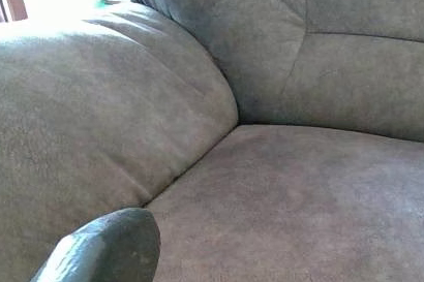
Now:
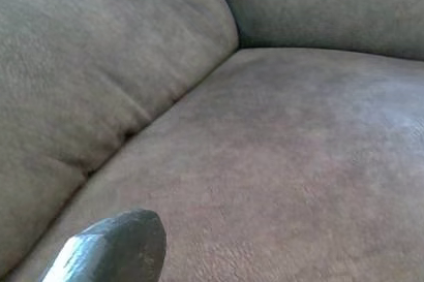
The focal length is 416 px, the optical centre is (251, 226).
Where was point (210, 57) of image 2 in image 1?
[211, 134]
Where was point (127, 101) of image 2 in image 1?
[129, 182]
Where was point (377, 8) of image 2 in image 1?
[373, 93]
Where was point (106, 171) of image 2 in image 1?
hidden
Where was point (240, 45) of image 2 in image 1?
[240, 122]
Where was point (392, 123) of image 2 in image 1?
[394, 208]
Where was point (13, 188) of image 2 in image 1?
[7, 278]
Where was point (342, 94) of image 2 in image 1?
[343, 176]
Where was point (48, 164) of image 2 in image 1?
[45, 251]
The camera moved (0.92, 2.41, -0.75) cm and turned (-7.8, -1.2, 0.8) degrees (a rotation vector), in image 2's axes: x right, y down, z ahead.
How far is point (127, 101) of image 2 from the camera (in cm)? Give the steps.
In image 1: (129, 182)
Lens distortion: small
Without the rotation = (129, 182) rotated by (7.8, 1.2, -0.8) degrees = (135, 126)
Parallax in y = 126 − 101 = 25 px
Pixels from centre = 126 − 226 = -100 px
Depth = (focal length × move down − pixels from centre × move ahead) ÷ parallax = (416 × 2.41 − (-100) × (-0.75)) ÷ 25 = (1002.56 − 75) ÷ 25 = 927.56 ÷ 25 = 37.1 cm
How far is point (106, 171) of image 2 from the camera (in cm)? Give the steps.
In image 1: hidden, so can't triangulate
Estimated depth ≈ 33.7 cm
